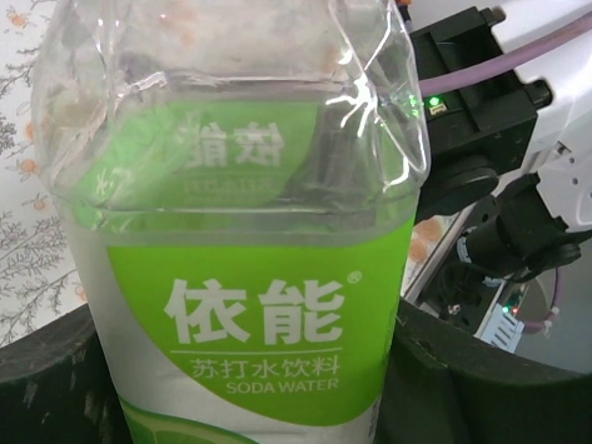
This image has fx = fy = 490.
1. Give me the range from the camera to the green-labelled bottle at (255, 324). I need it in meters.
roughly 0.070 m
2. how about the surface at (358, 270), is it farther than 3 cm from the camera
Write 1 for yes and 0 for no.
1
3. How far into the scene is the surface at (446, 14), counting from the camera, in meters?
roughly 0.762 m
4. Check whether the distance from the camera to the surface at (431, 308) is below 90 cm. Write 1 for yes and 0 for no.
1
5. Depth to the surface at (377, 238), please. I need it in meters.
roughly 0.067 m
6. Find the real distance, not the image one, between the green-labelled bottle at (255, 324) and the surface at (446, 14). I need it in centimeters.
roughly 80.2 cm
